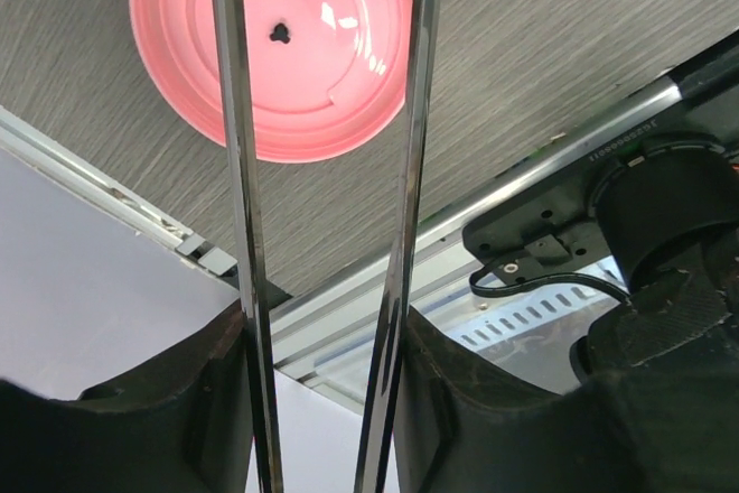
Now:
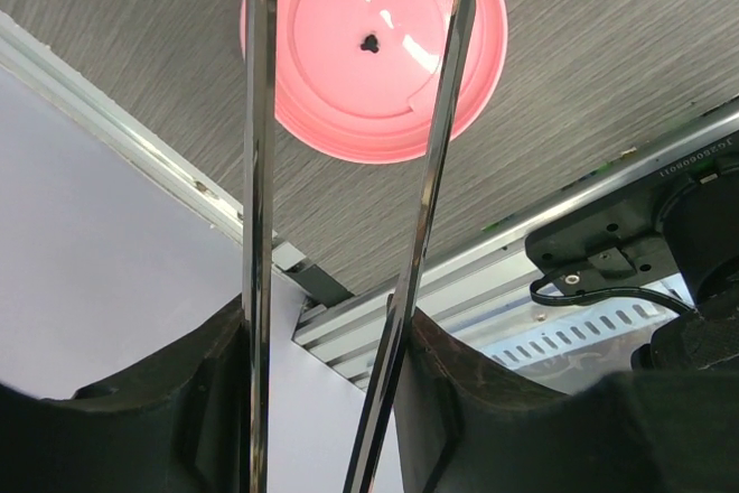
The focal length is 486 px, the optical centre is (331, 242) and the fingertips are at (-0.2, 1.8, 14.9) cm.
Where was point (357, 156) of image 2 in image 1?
[279, 155]
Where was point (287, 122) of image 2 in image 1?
[198, 123]
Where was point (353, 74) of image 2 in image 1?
[265, 67]
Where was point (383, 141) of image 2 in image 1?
[305, 138]
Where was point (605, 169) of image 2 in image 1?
[536, 155]
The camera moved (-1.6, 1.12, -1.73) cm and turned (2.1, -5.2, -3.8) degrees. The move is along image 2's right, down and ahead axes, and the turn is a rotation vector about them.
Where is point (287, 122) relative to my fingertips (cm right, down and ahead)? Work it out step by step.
Match in image 1: (198, 123)
Lens distortion: small
With the camera's turn undone = (198, 123) rotated by (-2.1, 5.2, 3.8) degrees = (253, 137)
Parallax in x = 253 − 287 = -34 px
Pixels from centre = 253 − 331 = -78 px
Depth = (focal length × move right − pixels from centre × move ahead) ÷ parallax = (486 × (-1.6) − (-78) × (-1.73)) ÷ (-34) = (-777.6 − 134.94) ÷ (-34) = -912.54 ÷ (-34) = 26.8 cm
Right of the camera = (x − centre x) × depth ÷ focal length = (287 − 331) × 26.8 ÷ 486 = -2.4 cm
Down from the camera = (y − centre y) × depth ÷ focal length = (122 − 242) × 26.8 ÷ 486 = -6.6 cm
From the fingertips = (right, down, depth) − fingertips = (-2.4, -6.6, 26.8) − (-0.2, 1.8, 14.9) = (-2.2, -8.4, 11.9) cm
Would the fingertips close on that exact spot? no
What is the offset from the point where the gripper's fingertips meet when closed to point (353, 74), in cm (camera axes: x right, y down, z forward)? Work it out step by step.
Match in image 1: (265, 67)
Lens distortion: small
With the camera's turn undone = (265, 67) rotated by (-2.1, 5.2, 3.8) degrees = (321, 86)
Parallax in x = 321 − 353 = -32 px
Pixels from centre = 321 − 331 = -10 px
Depth = (focal length × move right − pixels from centre × move ahead) ÷ parallax = (486 × (-1.6) − (-10) × (-1.73)) ÷ (-32) = (-777.6 − 17.3) ÷ (-32) = -794.9 ÷ (-32) = 24.8 cm
Right of the camera = (x − centre x) × depth ÷ focal length = (353 − 331) × 24.8 ÷ 486 = 1.1 cm
Down from the camera = (y − centre y) × depth ÷ focal length = (74 − 242) × 24.8 ÷ 486 = -8.6 cm
From the fingertips = (right, down, depth) − fingertips = (1.1, -8.6, 24.8) − (-0.2, 1.8, 14.9) = (1.3, -10.4, 9.9) cm
Would the fingertips close on that exact spot? no
